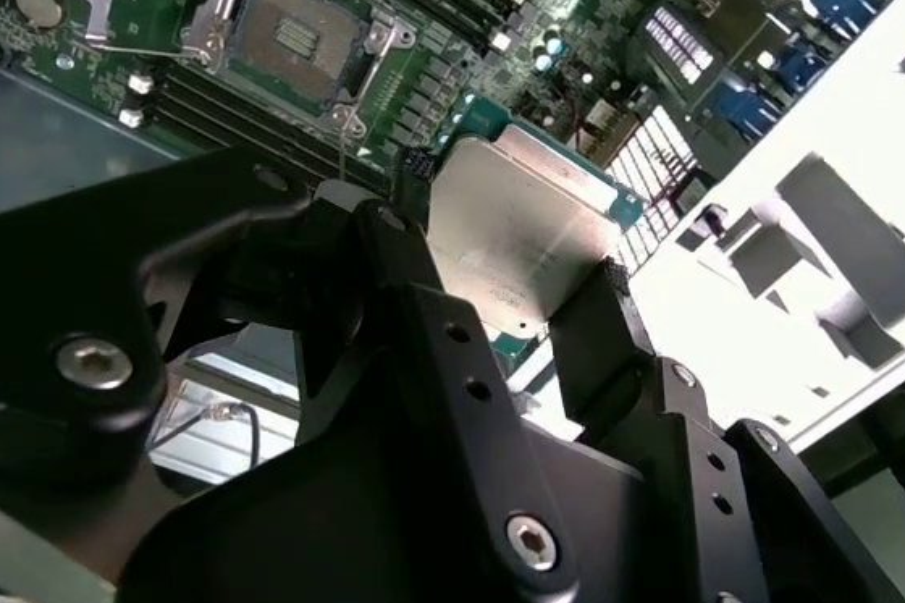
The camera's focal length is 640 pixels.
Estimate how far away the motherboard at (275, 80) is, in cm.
33.8
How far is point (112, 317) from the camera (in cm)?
6.9
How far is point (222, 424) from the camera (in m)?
0.571
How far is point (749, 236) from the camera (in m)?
0.418
